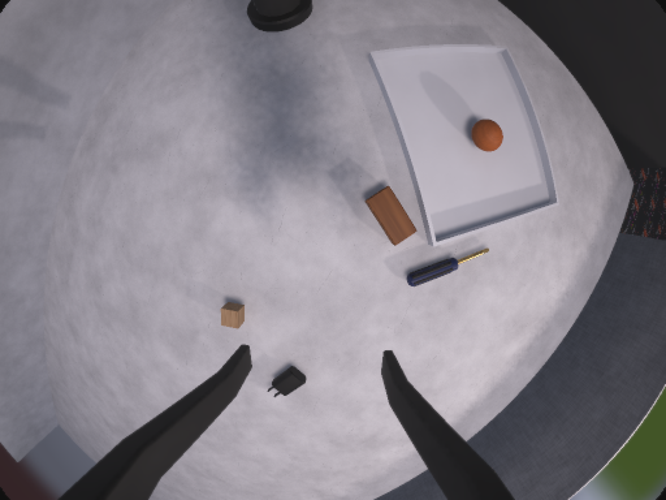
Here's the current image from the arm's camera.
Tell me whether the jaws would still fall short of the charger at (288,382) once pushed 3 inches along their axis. Yes
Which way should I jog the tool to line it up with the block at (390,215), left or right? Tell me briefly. Horizontally, the block at (390,215) is offset from the gripper to the right.
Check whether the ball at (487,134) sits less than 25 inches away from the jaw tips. Yes
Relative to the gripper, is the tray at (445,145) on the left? No
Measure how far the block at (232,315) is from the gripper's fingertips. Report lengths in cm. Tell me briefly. The block at (232,315) lies roughly 19.4 centimeters from the fingertips.
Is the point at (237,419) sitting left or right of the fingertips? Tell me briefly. From the hand's current position, the point at (237,419) is to the left.
